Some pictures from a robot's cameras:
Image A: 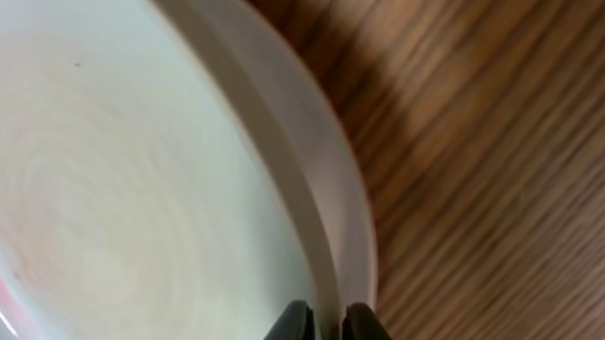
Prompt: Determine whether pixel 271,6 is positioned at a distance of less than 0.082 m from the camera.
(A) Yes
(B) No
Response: (B) No

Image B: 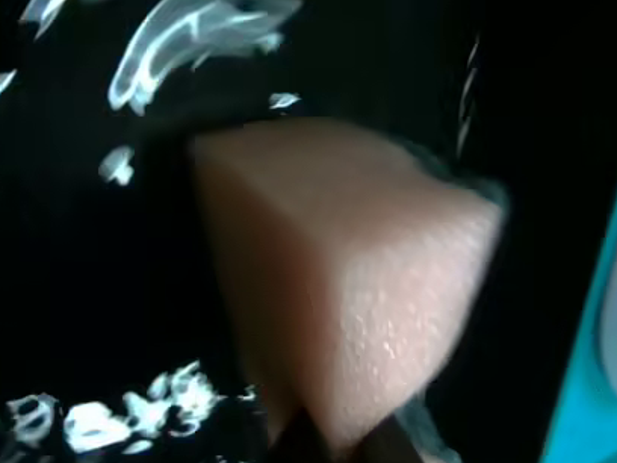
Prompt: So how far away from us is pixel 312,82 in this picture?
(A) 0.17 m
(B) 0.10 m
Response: (B) 0.10 m

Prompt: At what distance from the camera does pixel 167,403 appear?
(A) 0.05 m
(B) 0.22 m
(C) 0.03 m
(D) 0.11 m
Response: (D) 0.11 m

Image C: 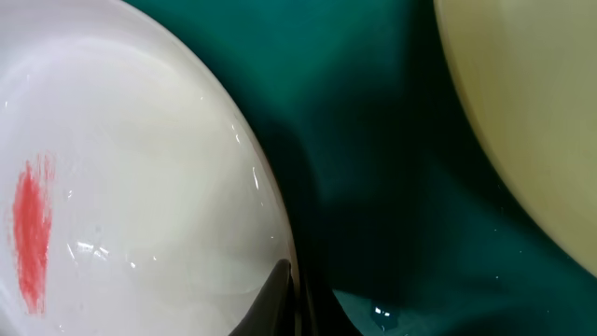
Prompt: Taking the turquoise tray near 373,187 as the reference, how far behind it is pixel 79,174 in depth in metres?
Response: 0.03 m.

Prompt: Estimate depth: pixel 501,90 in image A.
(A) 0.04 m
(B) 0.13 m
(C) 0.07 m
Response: (B) 0.13 m

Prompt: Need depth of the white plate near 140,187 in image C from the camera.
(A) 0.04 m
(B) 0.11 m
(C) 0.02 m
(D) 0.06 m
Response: (B) 0.11 m

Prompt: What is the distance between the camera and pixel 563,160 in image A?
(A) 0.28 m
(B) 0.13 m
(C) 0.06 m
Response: (B) 0.13 m

